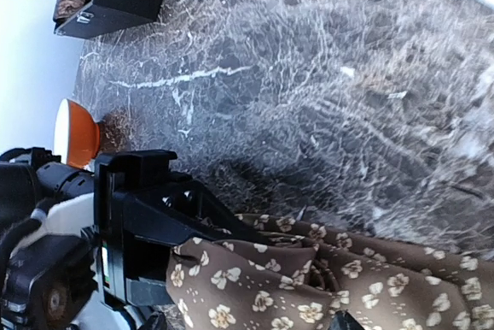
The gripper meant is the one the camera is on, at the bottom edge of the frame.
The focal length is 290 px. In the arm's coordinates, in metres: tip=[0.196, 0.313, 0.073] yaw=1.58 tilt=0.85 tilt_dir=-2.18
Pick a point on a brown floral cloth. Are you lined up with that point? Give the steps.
Brown floral cloth: pixel (252, 300)
Going straight down, the gripper lands at: (278, 313)
Offset right in the image ≈ -0.008 m
Offset up in the image ≈ 0.005 m
Image right, in the arm's axes = (cos(yaw), sin(yaw)) = (cos(1.58), sin(1.58)) = (-0.009, 1.000)
Image up, in the arm's axes = (-sin(yaw), cos(yaw)) = (-1.000, -0.009)
Move = offset right × image right + offset up × image up = -0.008 × (-0.009, 1.000) + 0.005 × (-1.000, -0.009) = (-0.005, -0.008) m
Goal = tip + move = (0.196, 0.313) + (-0.005, -0.008) = (0.191, 0.305) m
Distance to move = √((-0.005)² + (-0.008)²) = 0.009 m
Lined up (within 0.02 m)? 0.009 < 0.02, so yes
